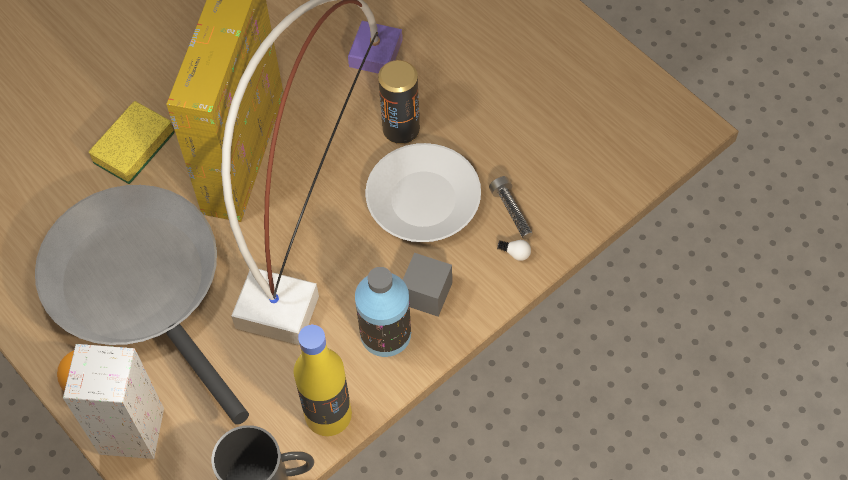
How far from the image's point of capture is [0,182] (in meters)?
1.919

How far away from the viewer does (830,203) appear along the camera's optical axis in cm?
279.8

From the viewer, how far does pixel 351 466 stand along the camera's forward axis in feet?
8.342

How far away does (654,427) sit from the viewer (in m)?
2.568

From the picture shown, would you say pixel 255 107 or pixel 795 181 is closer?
pixel 255 107

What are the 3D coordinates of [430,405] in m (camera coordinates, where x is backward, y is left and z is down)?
(-2.599, -0.012, 0.315)

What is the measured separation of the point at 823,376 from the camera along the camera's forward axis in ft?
8.568

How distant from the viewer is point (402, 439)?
256.6 centimetres

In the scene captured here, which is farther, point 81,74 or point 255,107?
point 81,74

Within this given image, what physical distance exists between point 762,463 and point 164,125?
1297mm

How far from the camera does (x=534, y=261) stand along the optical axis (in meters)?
1.840

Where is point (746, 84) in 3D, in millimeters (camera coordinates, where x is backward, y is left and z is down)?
(-2947, -696, -336)

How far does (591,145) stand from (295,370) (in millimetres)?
579

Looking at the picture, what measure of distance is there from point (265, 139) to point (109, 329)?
1.134 feet

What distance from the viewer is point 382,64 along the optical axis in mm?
1972

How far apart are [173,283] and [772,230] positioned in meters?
1.405

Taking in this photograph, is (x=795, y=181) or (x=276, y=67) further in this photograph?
(x=795, y=181)
